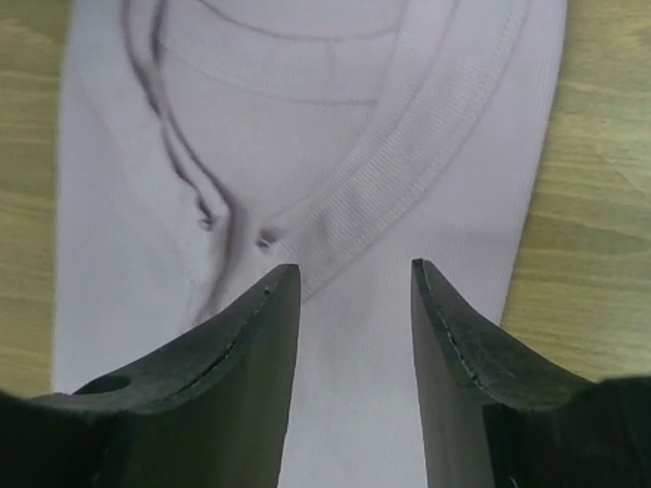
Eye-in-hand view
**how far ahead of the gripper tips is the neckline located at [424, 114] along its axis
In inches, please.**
3.4 inches

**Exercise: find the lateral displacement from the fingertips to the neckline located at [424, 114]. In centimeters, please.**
2.5 centimeters to the right

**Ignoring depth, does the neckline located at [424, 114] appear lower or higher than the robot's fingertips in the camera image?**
Higher

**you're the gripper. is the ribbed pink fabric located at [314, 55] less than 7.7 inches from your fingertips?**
Yes

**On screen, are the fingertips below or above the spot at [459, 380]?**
Above

